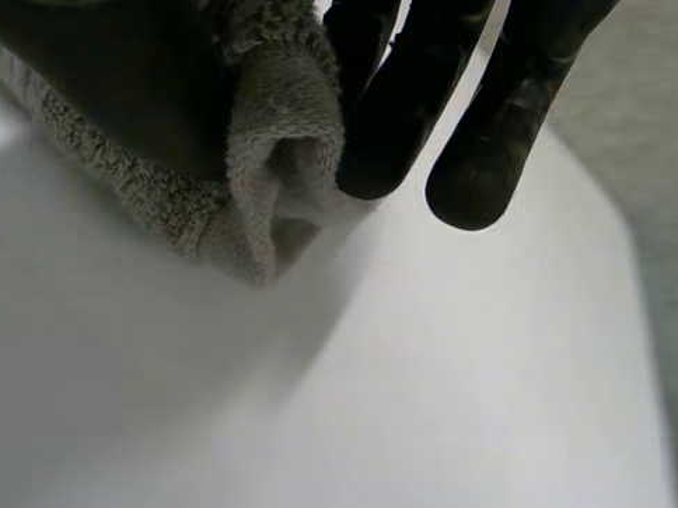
depth check: the point at (654, 337) beyond the point at (590, 91)? Write 1 for yes and 0 for no. 1
depth of the point at (671, 94) Roughly 21.3 in.
Quick sanity check: the point at (611, 101) more than 10 in out from the camera? Write 1 for yes and 0 for no. 1
At what distance from the camera does the point at (661, 42) appear? Somewhere near 20.6 in.
Next, the distance between the point at (671, 94) and the point at (647, 163). Somewhere around 2.8 in.
Quick one: depth of the point at (647, 163)? Estimated at 22.7 in.
depth of the point at (642, 59) I'd estimate 21.1 in.
